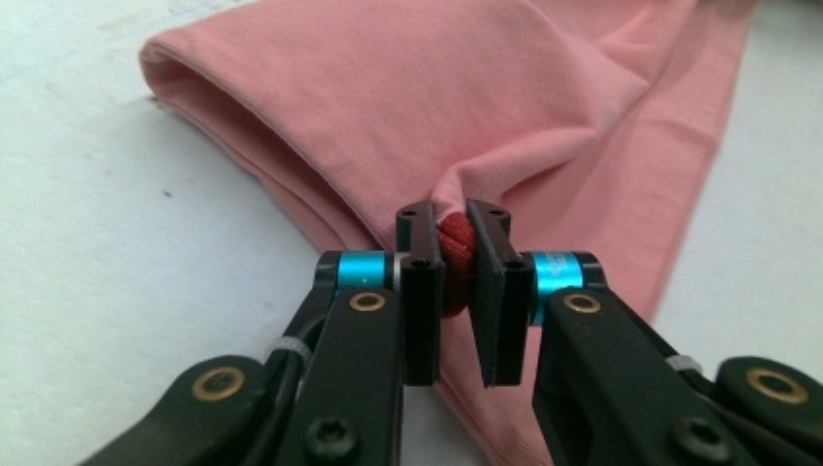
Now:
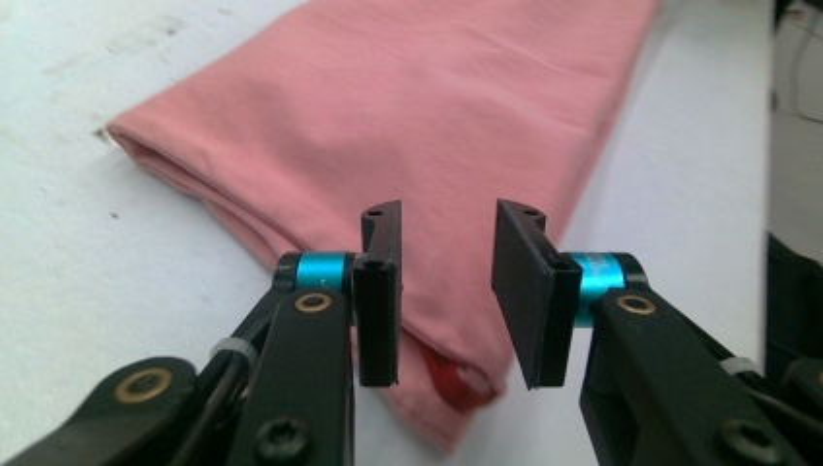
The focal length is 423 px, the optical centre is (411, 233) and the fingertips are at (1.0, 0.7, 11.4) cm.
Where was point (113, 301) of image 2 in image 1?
[160, 296]
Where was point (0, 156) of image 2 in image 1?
[47, 113]
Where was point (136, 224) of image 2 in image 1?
[192, 206]
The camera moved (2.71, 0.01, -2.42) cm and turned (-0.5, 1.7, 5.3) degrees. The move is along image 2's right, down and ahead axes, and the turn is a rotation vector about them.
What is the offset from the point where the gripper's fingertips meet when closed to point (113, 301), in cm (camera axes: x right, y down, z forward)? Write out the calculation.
Same point in image 1: (160, 296)
Lens distortion: small
Corrected for the turn = (160, 296) rotated by (0.5, -1.7, -5.3) degrees = (150, 317)
Parallax in x = 150 - 113 = 37 px
Pixels from centre = 150 - 411 = -261 px
Depth = (focal length × move right - pixels from centre × move ahead) / parallax = (423 × 2.71 - (-261) × (-2.42)) / 37 = (1146.33 - 631.62) / 37 = 514.71 / 37 = 13.9 cm
Right of the camera = (x - centre x) × depth / focal length = (113 - 411) × 13.9 / 423 = -9.8 cm
Down from the camera = (y - centre y) × depth / focal length = (301 - 233) × 13.9 / 423 = 2.2 cm
Offset = (right, down, depth) - fingertips = (-9.8, 2.2, 13.9) - (1.0, 0.7, 11.4) = (-10.8, 1.5, 2.5) cm
Between the fingers? no
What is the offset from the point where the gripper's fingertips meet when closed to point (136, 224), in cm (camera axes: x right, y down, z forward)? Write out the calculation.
Same point in image 1: (192, 206)
Lens distortion: small
Corrected for the turn = (192, 206) rotated by (0.5, -1.7, -5.3) degrees = (174, 223)
Parallax in x = 174 - 136 = 38 px
Pixels from centre = 174 - 411 = -237 px
Depth = (focal length × move right - pixels from centre × move ahead) / parallax = (423 × 2.71 - (-237) × (-2.42)) / 38 = (1146.33 - 573.54) / 38 = 572.79 / 38 = 15.1 cm
Right of the camera = (x - centre x) × depth / focal length = (136 - 411) × 15.1 / 423 = -9.8 cm
Down from the camera = (y - centre y) × depth / focal length = (224 - 233) × 15.1 / 423 = -0.3 cm
Offset = (right, down, depth) - fingertips = (-9.8, -0.3, 15.1) - (1.0, 0.7, 11.4) = (-10.8, -1.0, 3.7) cm
Between the fingers? no
